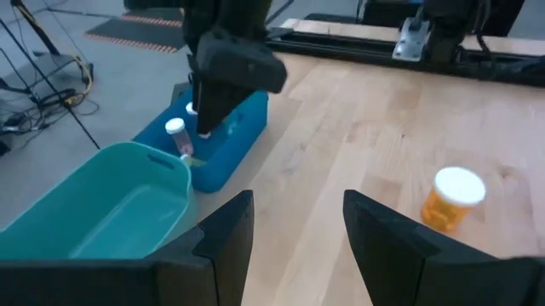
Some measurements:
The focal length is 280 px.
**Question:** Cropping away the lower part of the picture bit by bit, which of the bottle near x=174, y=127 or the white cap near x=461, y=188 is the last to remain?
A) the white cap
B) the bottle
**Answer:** B

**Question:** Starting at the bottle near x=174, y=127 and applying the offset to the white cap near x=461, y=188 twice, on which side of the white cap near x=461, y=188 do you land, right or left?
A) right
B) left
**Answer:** A

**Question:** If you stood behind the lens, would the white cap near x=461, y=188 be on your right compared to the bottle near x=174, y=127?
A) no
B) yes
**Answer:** B

